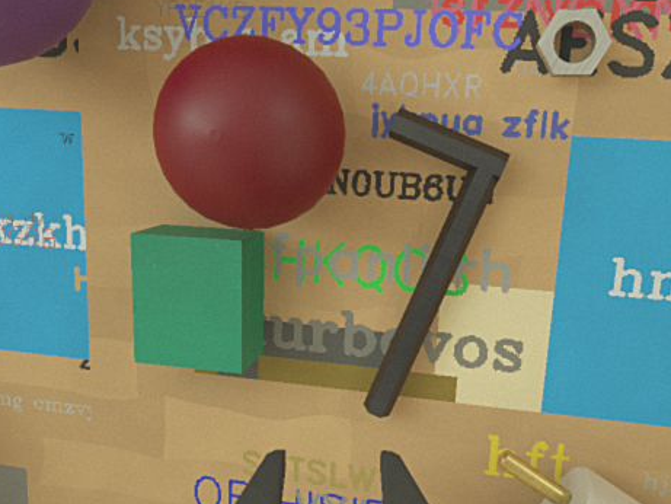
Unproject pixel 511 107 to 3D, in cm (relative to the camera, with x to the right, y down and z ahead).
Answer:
(3.9, -3.2, 15.3)

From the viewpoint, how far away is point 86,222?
0.180m

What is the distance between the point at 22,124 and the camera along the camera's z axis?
0.179 meters

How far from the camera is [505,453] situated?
0.153 m

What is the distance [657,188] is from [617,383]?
0.150ft

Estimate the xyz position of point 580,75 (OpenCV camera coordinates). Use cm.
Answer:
(5.1, -3.7, 14.4)

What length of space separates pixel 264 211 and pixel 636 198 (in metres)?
0.082

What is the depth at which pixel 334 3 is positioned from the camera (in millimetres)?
158

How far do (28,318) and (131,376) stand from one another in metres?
0.033

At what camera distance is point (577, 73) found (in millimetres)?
143

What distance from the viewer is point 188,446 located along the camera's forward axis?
0.185 m

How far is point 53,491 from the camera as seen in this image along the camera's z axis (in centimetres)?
19.7

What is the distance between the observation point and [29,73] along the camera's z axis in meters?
0.177
